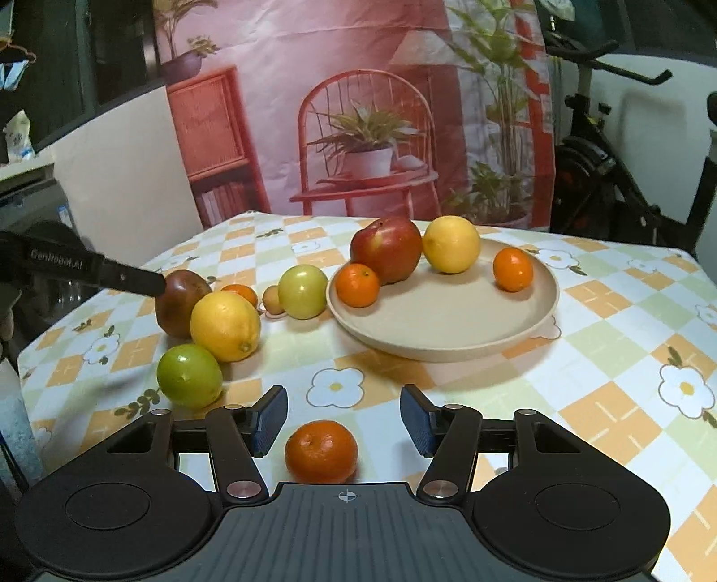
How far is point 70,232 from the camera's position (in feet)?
3.059

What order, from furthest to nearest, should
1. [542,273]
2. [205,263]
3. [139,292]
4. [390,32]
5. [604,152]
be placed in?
[604,152], [390,32], [205,263], [542,273], [139,292]

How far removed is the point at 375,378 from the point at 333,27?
37.34 inches

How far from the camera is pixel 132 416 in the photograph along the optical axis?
0.217 m

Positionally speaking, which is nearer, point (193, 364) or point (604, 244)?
point (193, 364)

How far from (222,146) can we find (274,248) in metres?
0.545

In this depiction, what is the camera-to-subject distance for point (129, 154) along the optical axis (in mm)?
972

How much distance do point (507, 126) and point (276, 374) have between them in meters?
1.102

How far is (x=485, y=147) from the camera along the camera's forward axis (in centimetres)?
92.3

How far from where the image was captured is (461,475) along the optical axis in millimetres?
61

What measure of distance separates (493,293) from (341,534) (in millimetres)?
266

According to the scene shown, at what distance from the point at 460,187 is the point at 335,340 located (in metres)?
0.923

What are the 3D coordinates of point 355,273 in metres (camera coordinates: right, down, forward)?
(0.009, -0.033, 0.277)

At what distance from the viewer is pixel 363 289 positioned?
10.75 inches

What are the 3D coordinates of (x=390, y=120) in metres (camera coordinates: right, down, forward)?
(0.137, -0.557, 0.845)

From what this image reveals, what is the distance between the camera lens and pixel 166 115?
3.059 ft

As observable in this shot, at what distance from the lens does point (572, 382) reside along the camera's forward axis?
6.96 inches

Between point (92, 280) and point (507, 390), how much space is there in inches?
10.15

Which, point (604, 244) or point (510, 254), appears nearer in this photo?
point (510, 254)

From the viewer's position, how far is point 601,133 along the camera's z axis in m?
0.767

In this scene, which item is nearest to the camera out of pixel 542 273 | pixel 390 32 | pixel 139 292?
pixel 139 292

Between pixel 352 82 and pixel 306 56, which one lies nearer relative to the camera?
pixel 306 56

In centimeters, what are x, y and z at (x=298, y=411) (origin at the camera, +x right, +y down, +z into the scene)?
(-2.9, 6.2, 20.6)
